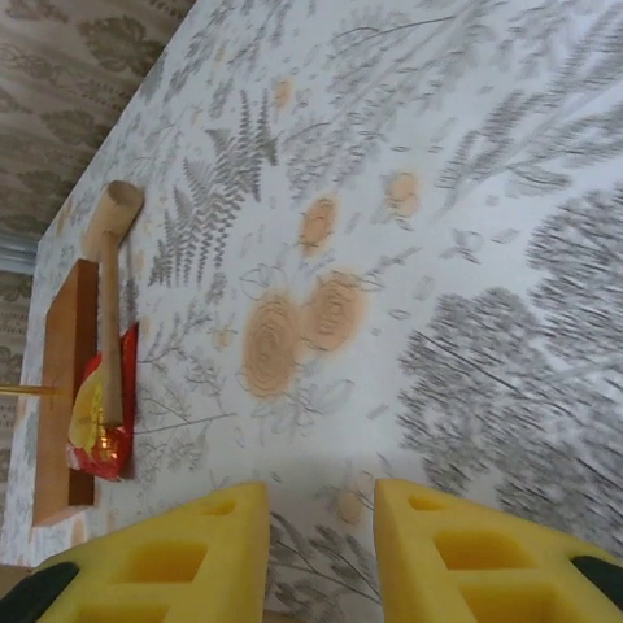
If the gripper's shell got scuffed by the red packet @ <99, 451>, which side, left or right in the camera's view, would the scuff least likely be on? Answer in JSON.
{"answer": "right"}
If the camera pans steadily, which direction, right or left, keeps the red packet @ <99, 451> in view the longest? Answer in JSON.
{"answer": "left"}
